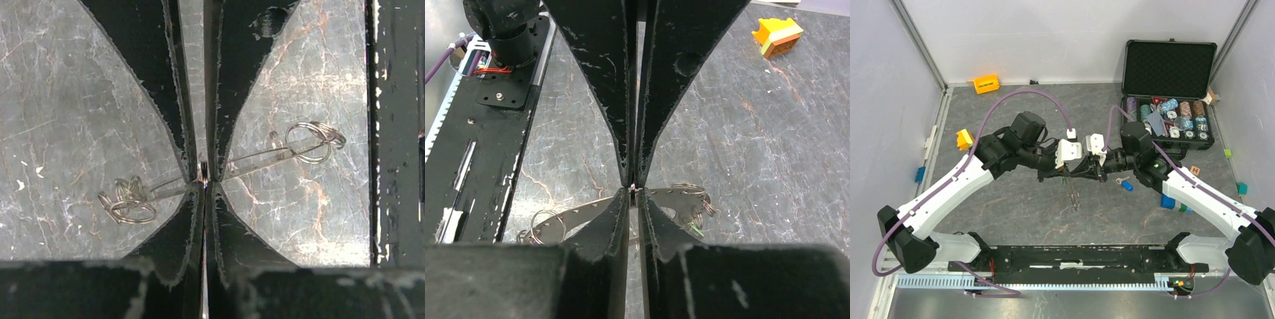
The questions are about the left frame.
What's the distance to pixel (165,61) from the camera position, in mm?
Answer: Approximately 94 mm.
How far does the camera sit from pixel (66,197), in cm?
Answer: Approximately 38.8 cm.
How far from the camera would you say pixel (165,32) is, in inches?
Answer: Approximately 3.3 in.
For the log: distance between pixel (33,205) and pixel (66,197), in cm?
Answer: Approximately 3.6 cm.
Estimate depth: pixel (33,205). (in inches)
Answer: Approximately 15.4 in.
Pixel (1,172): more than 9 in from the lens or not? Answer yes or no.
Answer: Yes.
